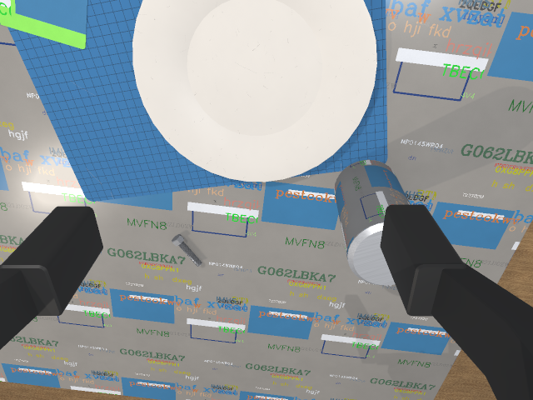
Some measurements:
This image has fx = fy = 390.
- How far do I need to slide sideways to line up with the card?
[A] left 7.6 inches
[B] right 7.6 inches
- [A]
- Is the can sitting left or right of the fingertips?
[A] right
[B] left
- [A]
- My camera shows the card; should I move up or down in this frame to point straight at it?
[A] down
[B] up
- [B]
